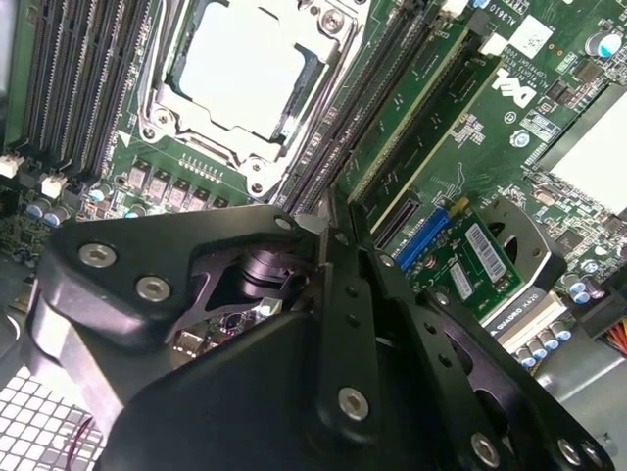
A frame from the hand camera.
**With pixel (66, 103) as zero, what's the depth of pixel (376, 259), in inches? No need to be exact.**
around -2 in

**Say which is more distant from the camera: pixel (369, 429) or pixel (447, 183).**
pixel (447, 183)

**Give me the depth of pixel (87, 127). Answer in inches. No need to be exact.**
around 7 in

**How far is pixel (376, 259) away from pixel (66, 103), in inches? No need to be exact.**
around 6 in

